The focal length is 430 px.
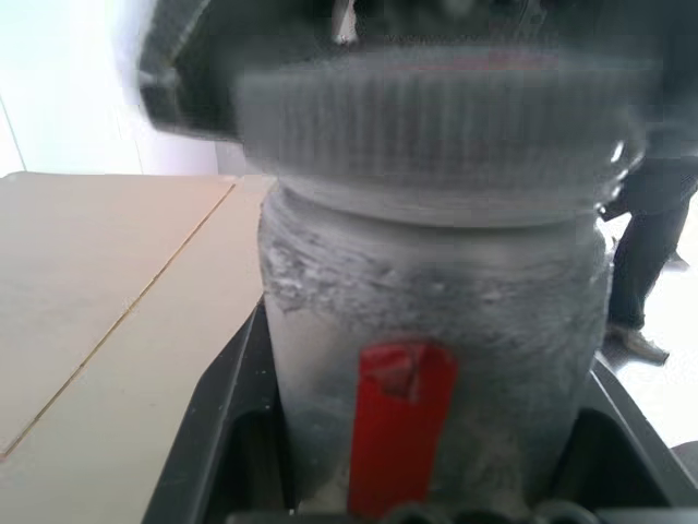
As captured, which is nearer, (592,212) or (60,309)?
(592,212)

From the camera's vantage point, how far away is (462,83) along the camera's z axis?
0.050m

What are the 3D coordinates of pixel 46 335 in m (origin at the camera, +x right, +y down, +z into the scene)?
(-0.251, 0.059, 0.352)

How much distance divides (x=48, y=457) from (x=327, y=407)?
279mm

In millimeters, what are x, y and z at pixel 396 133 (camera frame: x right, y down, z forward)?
(6, -16, 53)

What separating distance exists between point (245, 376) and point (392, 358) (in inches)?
0.86

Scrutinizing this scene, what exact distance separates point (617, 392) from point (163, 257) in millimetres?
479

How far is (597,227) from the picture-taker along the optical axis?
0.200ft

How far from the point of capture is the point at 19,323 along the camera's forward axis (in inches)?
14.39

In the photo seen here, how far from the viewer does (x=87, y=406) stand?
0.937 feet

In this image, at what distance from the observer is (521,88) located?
0.050m

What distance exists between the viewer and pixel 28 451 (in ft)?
0.839

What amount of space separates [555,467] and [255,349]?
4.8cm

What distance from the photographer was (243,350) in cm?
6.7

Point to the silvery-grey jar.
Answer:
(435, 295)

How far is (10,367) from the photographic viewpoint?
0.319 m

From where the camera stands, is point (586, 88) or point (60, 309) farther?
point (60, 309)
